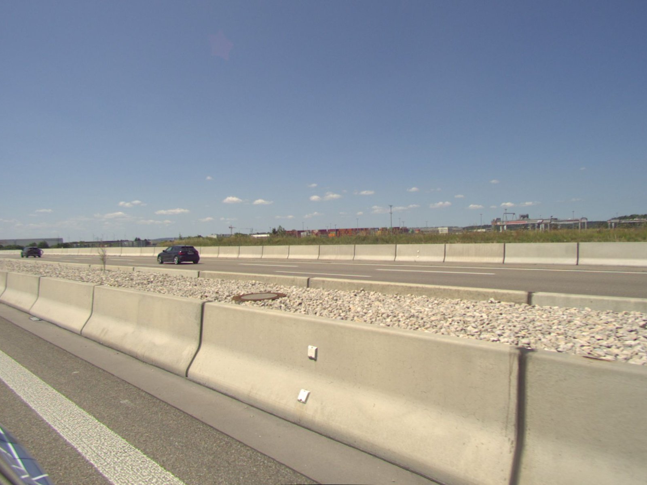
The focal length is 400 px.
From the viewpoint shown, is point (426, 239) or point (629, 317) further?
point (426, 239)

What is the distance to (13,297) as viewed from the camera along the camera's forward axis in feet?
34.7

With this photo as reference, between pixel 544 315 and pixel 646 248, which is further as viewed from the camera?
pixel 646 248

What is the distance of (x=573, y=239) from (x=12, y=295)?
25.5m

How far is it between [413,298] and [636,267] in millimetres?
18039

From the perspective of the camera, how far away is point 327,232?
3685 cm

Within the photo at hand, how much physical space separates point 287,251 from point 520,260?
18.6 m

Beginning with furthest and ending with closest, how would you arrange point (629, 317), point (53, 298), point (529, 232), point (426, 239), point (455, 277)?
point (426, 239) > point (529, 232) > point (455, 277) > point (53, 298) > point (629, 317)

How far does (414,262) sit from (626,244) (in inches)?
426

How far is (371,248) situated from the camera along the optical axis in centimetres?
2834

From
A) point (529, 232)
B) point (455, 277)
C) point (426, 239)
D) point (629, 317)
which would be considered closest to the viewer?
point (629, 317)

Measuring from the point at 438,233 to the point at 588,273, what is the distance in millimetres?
13359

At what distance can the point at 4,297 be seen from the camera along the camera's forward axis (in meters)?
11.2

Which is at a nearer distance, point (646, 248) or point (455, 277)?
point (455, 277)

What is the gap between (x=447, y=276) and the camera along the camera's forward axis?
52.8ft

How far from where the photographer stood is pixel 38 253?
58.7m

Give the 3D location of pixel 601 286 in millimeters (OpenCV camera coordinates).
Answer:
(8130, 1250, 11705)

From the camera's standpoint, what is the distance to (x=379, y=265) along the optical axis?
24222 mm

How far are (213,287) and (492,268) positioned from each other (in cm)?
1614

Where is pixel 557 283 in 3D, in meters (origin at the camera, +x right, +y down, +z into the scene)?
(7.41, 1.27, 12.68)

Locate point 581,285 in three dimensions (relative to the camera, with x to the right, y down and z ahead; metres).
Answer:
(7.88, 1.27, 12.23)

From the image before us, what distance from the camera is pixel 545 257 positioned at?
2083cm

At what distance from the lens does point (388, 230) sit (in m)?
32.3
